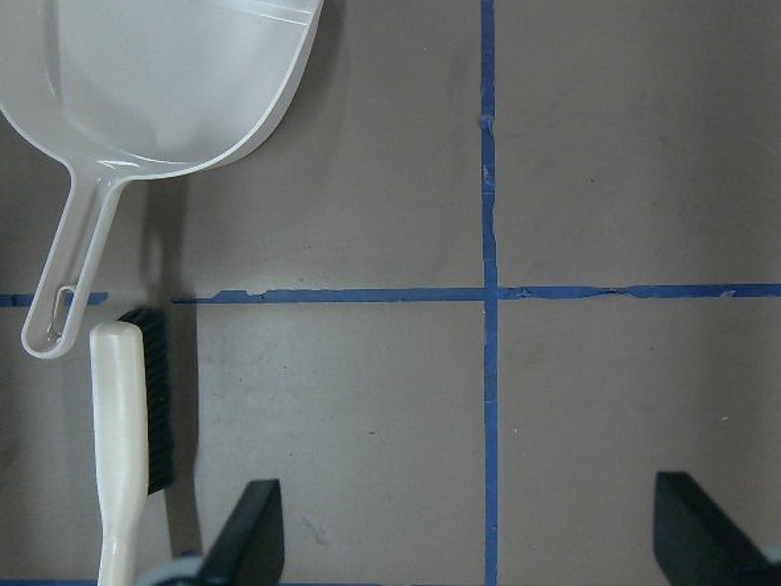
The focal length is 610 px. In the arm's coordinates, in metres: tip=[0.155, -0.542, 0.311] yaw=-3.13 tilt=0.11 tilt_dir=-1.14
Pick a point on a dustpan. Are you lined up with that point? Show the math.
Dustpan: pixel (144, 67)
Going straight down, the gripper lands at: (455, 340)
Gap right in the image ≈ -0.233 m
Gap up in the image ≈ 0.215 m
Image right, in the arm's axes = (cos(yaw), sin(yaw)) = (cos(-3.13), sin(-3.13)) = (-1.000, -0.012)
Image up, in the arm's axes = (-sin(yaw), cos(yaw)) = (0.012, -1.000)
Move = gap right · image right + gap up · image up = -0.233 · (-1.000, -0.012) + 0.215 · (0.012, -1.000) = (0.236, -0.212) m
Goal = tip + move = (0.155, -0.542) + (0.236, -0.212) = (0.391, -0.754) m
Distance to move = √(0.236² + (-0.212)²) = 0.317 m
Lined up (within 0.02 m)? 0.317 ≥ 0.02, so no
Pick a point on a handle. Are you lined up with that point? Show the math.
Handle: pixel (50, 329)
Going straight down, the gripper lands at: (455, 340)
Gap right in the image ≈ -0.266 m
Gap up in the image ≈ 0.022 m
Image right, in the arm's axes = (cos(yaw), sin(yaw)) = (cos(-3.13), sin(-3.13)) = (-1.000, -0.012)
Image up, in the arm's axes = (-sin(yaw), cos(yaw)) = (0.012, -1.000)
Move = gap right · image right + gap up · image up = -0.266 · (-1.000, -0.012) + 0.022 · (0.012, -1.000) = (0.266, -0.019) m
Goal = tip + move = (0.155, -0.542) + (0.266, -0.019) = (0.421, -0.561) m
Distance to move = √(0.266² + (-0.019)²) = 0.267 m
Lined up (within 0.02 m)? 0.267 ≥ 0.02, so no
